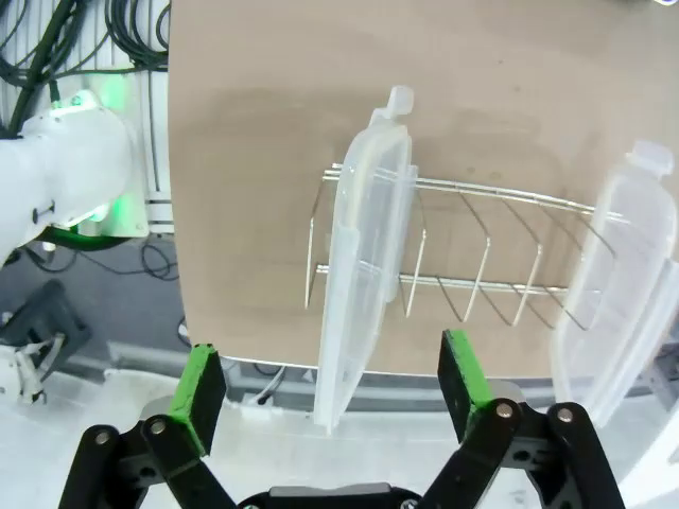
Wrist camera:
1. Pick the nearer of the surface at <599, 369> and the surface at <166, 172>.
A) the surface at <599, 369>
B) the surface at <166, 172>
A)
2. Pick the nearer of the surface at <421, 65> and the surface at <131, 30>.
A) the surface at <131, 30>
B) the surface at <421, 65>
B)
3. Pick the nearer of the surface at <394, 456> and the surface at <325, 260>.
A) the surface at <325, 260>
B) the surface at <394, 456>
A)
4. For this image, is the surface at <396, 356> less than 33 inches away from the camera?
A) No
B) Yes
B)
